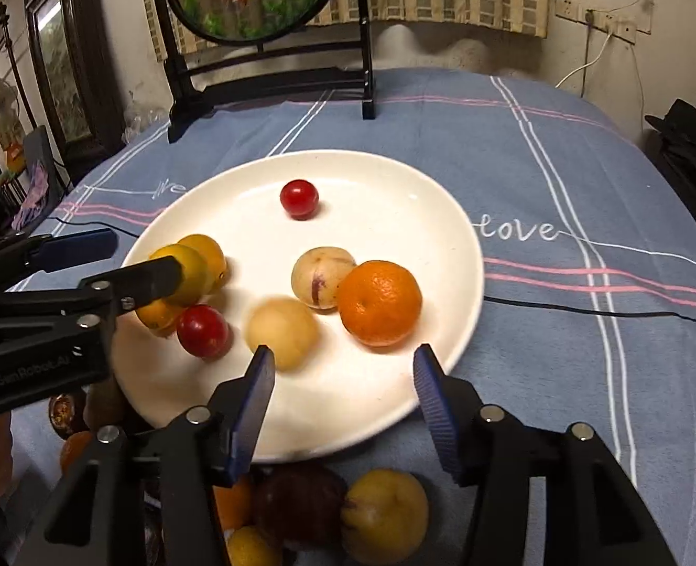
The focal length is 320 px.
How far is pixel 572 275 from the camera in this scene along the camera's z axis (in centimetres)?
19.3

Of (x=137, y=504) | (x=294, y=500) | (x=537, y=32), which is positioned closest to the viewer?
(x=137, y=504)

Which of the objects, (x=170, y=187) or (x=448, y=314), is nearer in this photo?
(x=448, y=314)

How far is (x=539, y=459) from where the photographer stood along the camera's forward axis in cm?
6.3

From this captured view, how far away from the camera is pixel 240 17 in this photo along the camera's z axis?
1.186 ft

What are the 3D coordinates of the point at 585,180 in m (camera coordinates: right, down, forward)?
(0.252, -0.105, 0.261)

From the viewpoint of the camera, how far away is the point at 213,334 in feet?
0.559

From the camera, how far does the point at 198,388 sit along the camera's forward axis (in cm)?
17.0

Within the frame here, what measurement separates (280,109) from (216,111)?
154 millimetres

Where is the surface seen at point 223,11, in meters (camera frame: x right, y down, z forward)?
(-0.200, -0.432, 0.350)

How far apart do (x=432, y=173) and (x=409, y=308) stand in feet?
0.618

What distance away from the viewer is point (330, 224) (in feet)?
0.826

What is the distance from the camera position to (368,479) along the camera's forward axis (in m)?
0.111

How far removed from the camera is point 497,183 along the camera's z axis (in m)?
0.270

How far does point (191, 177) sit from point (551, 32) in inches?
44.75

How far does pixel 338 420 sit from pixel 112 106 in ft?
5.602

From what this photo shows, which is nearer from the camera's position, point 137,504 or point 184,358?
point 137,504

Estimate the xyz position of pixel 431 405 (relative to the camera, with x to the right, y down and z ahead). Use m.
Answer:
(0.027, 0.040, 0.097)

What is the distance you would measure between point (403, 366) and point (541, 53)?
1148 mm

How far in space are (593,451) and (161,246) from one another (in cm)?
29.3

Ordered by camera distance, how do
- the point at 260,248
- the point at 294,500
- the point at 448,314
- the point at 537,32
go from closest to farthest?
the point at 294,500
the point at 448,314
the point at 260,248
the point at 537,32

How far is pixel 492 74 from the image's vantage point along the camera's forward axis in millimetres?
846
